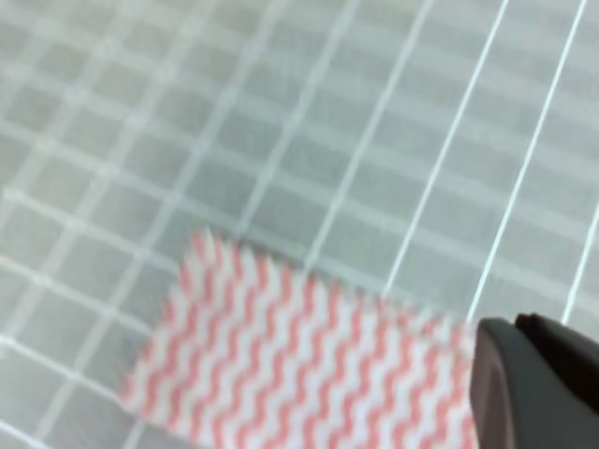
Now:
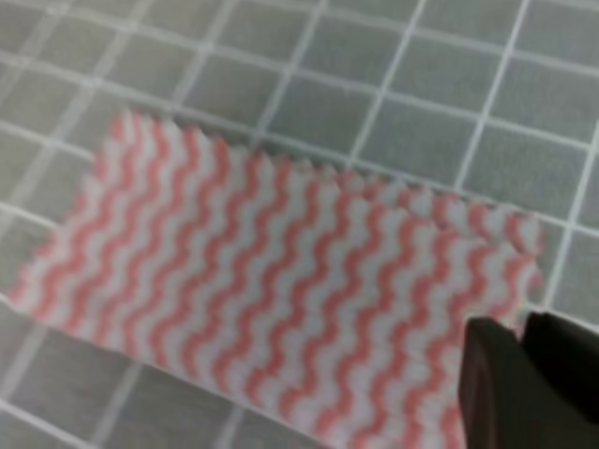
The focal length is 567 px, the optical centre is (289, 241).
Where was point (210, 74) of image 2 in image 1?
[272, 199]
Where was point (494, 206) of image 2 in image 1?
hidden
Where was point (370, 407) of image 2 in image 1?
out of view
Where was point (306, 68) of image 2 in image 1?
[352, 201]
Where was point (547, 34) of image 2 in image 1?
[547, 190]
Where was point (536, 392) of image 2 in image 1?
on the gripper
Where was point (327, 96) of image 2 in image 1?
[369, 228]
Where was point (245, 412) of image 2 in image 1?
out of view
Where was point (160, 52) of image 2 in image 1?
[230, 176]
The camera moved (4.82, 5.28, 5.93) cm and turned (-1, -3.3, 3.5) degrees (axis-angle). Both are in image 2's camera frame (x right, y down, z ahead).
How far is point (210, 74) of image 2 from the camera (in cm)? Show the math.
In image 1: (272, 199)
Lens distortion: small
Without the rotation = (272, 199) rotated by (1, 3.3, -3.5) degrees = (302, 189)
Parallax in y = 189 - 74 = 115 px
Pixels from centre = 189 - 241 = -52 px
Depth = (focal length * move down - pixels from centre * move ahead) / parallax = (567 * 5.28 - (-52) * 5.93) / 115 = (2993.76 - (-308.36)) / 115 = 3302.12 / 115 = 28.7 cm
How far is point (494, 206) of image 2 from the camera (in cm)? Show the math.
In image 1: hidden, so can't triangulate
Depth by eye: about 24.4 cm
